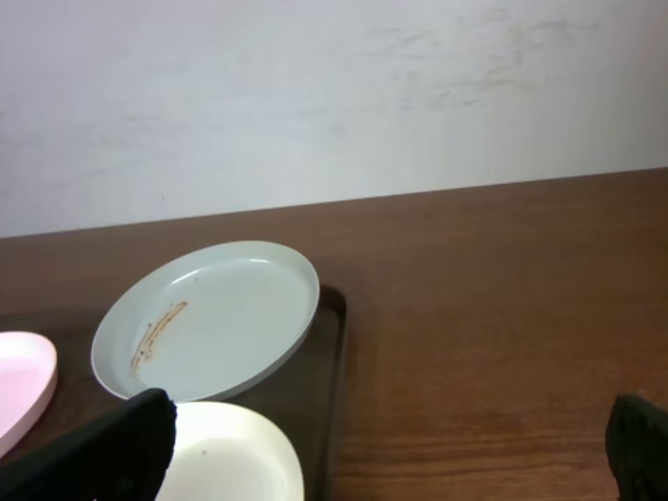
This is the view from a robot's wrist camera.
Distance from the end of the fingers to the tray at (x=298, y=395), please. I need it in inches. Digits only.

9.8

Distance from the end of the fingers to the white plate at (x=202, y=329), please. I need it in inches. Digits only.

13.6

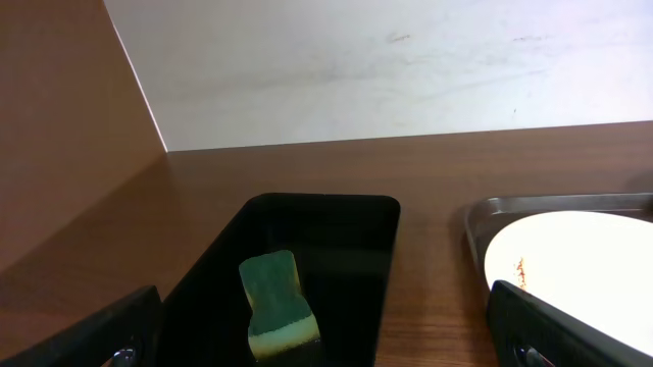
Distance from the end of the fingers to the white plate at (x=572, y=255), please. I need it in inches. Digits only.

12.3

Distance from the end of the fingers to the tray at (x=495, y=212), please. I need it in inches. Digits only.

13.3

